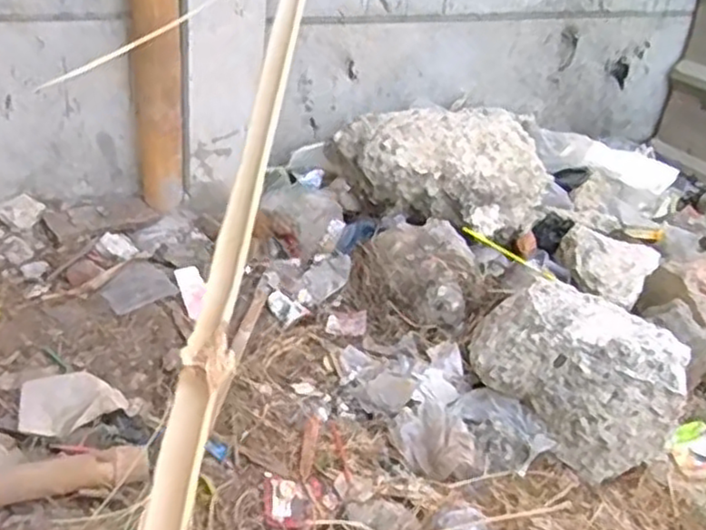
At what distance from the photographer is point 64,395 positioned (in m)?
1.06

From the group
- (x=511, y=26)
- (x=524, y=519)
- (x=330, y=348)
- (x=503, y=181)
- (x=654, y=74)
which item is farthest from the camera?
(x=654, y=74)

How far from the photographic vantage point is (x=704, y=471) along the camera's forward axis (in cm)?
112.1

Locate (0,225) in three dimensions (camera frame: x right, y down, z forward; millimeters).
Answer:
(-724, -81, 1449)

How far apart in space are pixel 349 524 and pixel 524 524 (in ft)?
0.81

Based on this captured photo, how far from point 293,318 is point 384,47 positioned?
2.378ft

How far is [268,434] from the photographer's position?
42.93 inches

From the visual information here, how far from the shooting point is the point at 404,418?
113.1 centimetres

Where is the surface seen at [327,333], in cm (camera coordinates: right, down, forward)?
(-4.8, 12.7, 130.4)

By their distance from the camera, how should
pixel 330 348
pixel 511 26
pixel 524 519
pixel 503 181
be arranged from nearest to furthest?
pixel 524 519 < pixel 330 348 < pixel 503 181 < pixel 511 26

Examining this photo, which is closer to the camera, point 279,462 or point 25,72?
point 279,462

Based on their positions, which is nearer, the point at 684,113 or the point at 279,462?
the point at 279,462

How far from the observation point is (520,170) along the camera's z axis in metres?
1.43

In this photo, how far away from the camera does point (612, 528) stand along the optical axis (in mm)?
1023

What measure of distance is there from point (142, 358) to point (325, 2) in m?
0.86

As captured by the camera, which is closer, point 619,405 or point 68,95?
point 619,405

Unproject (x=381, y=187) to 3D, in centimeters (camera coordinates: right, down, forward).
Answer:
(5.9, -16.0, 145.8)

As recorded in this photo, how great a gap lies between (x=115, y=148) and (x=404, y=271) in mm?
701

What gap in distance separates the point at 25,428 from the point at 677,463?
1003mm

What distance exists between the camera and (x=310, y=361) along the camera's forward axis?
4.077ft

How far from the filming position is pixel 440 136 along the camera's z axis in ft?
4.79

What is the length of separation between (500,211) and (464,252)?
114 millimetres

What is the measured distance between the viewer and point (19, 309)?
1264 mm
